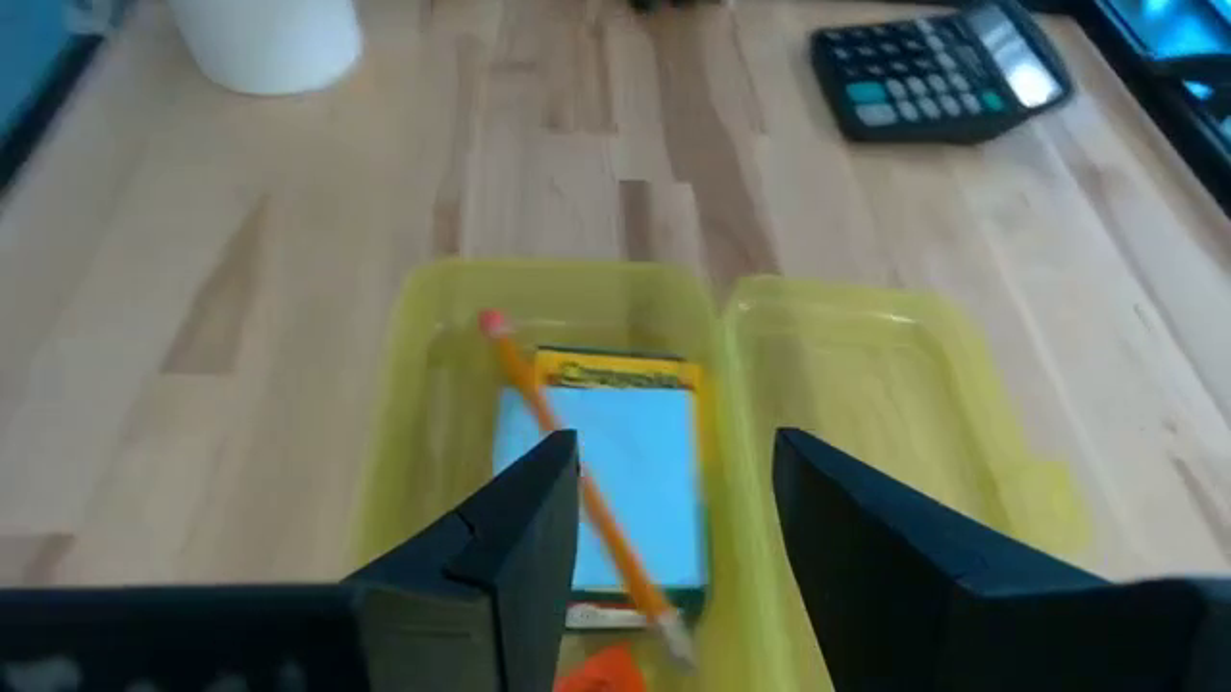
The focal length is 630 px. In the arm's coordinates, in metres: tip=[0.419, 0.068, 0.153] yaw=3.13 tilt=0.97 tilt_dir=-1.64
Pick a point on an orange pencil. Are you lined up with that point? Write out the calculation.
Orange pencil: at (608, 529)
Spot straight below the gripper: (619, 622)
Gap right in the picture ~ -0.006 m
Gap up in the picture ~ 0.028 m
Picture right, in the arm's axes = (cos(yaw), sin(yaw)) = (cos(3.13), sin(3.13)) = (-1.000, 0.012)
Picture up, in the arm's axes = (-sin(yaw), cos(yaw)) = (-0.012, -1.000)
Move = gap right * picture right + gap up * picture up = -0.006 * (-1.000, 0.012) + 0.028 * (-0.012, -1.000) = (0.006, -0.028) m
Goal = tip + move = (0.419, 0.068) + (0.006, -0.028) = (0.425, 0.040) m
Length of the move = sqrt(0.006**2 + (-0.028)**2) = 0.029 m
Lined up (within 0.02 m)? 0.029 >= 0.02, so no
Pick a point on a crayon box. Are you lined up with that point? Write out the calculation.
Crayon box: at (612, 371)
Spot straight below the gripper: (619, 622)
Gap right in the picture ~ -0.006 m
Gap up in the picture ~ 0.097 m
Picture right, in the arm's axes = (cos(yaw), sin(yaw)) = (cos(3.13), sin(3.13)) = (-1.000, 0.012)
Picture up, in the arm's axes = (-sin(yaw), cos(yaw)) = (-0.012, -1.000)
Move = gap right * picture right + gap up * picture up = -0.006 * (-1.000, 0.012) + 0.097 * (-0.012, -1.000) = (0.005, -0.097) m
Goal = tip + move = (0.419, 0.068) + (0.005, -0.097) = (0.424, -0.029) m
Length of the move = sqrt(0.005**2 + (-0.097)**2) = 0.097 m
Lined up (within 0.02 m)? 0.097 >= 0.02, so no
